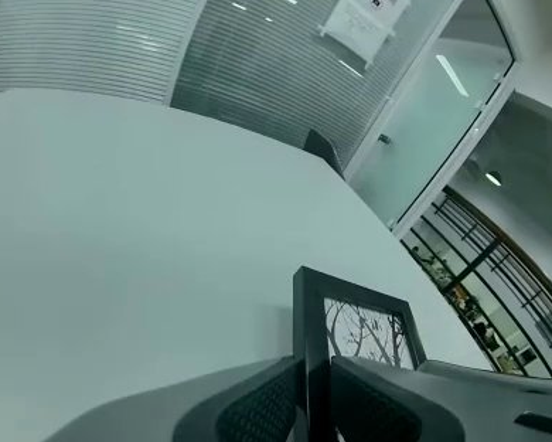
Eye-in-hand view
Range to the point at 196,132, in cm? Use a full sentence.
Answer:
From the lens, the point at 196,132 is about 45.5 cm away.
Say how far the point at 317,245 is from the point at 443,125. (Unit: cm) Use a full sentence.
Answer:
The straight-line distance between the point at 317,245 and the point at 443,125 is 220.1 cm.
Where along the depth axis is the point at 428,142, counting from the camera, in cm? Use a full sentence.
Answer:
Along the camera's viewing axis, the point at 428,142 is 174.2 cm out.
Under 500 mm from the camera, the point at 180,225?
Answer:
Yep
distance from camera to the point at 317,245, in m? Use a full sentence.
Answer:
In this image, the depth of the point at 317,245 is roughly 0.279 m.
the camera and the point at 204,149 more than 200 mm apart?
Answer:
Yep
